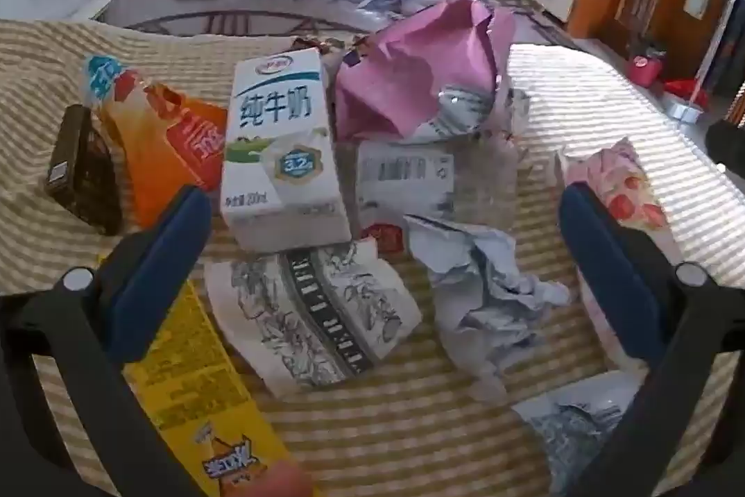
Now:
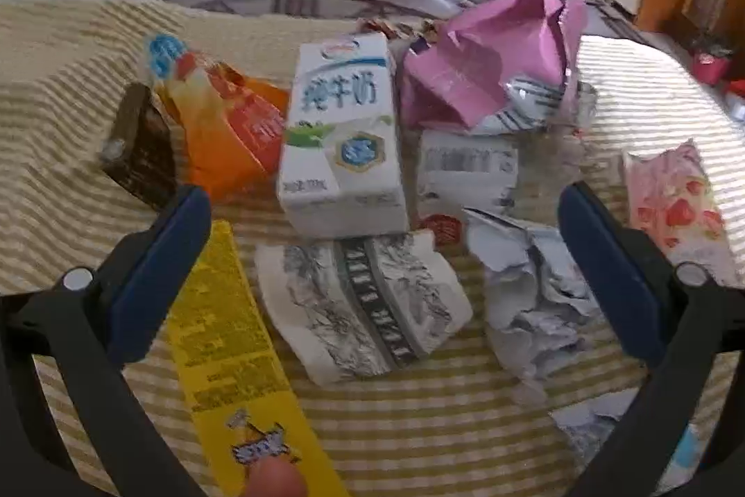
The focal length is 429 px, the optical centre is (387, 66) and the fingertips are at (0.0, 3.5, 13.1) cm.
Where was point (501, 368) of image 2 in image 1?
[456, 367]
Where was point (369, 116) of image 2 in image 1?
[305, 129]
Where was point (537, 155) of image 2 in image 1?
[473, 160]
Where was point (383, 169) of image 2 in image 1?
[322, 180]
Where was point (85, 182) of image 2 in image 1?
[31, 207]
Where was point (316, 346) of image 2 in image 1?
[272, 358]
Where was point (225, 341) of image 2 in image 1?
[182, 357]
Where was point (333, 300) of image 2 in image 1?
[283, 312]
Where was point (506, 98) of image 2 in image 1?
[438, 107]
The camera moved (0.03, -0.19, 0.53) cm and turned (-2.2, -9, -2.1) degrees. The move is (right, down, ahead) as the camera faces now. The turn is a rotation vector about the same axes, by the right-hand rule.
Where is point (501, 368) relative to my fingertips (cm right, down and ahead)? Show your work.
Match in image 1: (456, 367)
Lens distortion: too large to triangulate
Depth by eye ≈ 16.9 cm
Right of the camera ≈ 5.7 cm
Down from the camera ≈ 15.1 cm
Offset = (right, down, depth) - fingertips = (5.7, 15.1, 16.9) - (0.0, 3.5, 13.1) = (5.7, 11.6, 3.8) cm
If I closed now, would that point be between the fingertips? no
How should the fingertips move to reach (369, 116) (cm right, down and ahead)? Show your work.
Match in image 1: (305, 129)
Lens distortion: small
Corrected for the turn = (305, 129) rotated by (2.2, 9, 2.1) degrees = (372, 110)
Disparity in y = 110 - 116 = -6 px, too small to triangulate
Depth by eye ≈ 20.5 cm
Right of the camera = (x - centre x) * depth / focal length = (369 - 387) * 20.5 / 429 = -0.9 cm
Down from the camera = (y - centre y) * depth / focal length = (116 - 66) * 20.5 / 429 = 2.4 cm
Offset = (right, down, depth) - fingertips = (-0.9, 2.4, 20.5) - (0.0, 3.5, 13.1) = (-0.9, -1.1, 7.4) cm
If I closed now, would that point be between the fingertips? no
